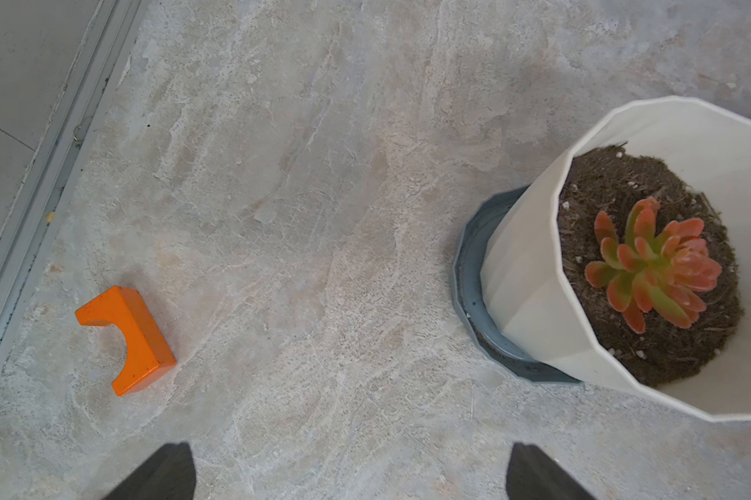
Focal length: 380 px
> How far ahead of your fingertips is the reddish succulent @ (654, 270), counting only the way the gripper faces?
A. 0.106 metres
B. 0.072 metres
A.
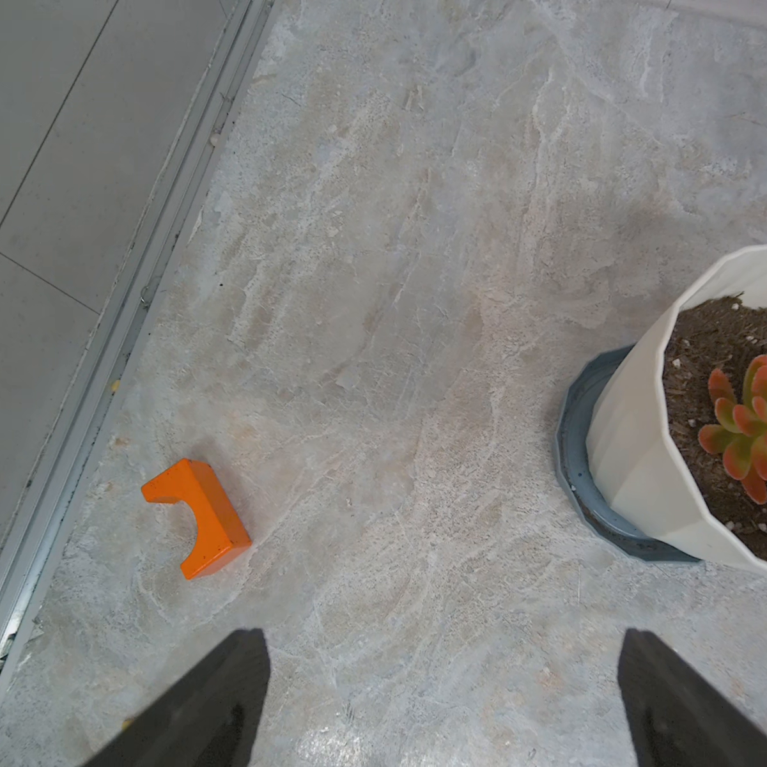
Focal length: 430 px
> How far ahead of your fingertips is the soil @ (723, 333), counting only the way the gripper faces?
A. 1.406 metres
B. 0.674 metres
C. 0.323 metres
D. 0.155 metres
D.
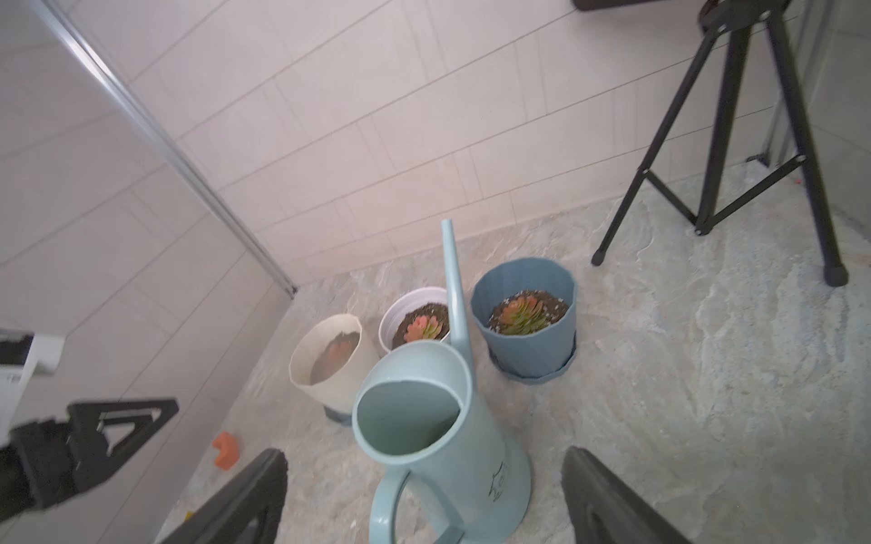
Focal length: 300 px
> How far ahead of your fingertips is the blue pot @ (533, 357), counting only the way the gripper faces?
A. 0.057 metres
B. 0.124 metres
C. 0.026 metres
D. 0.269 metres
D.
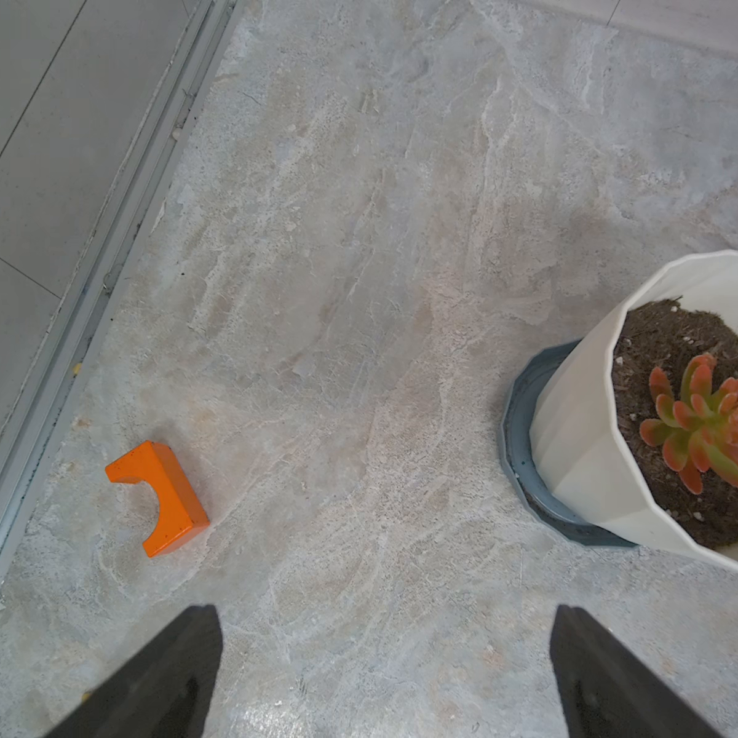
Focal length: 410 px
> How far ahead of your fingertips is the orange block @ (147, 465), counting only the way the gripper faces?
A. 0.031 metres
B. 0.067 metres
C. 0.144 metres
C.
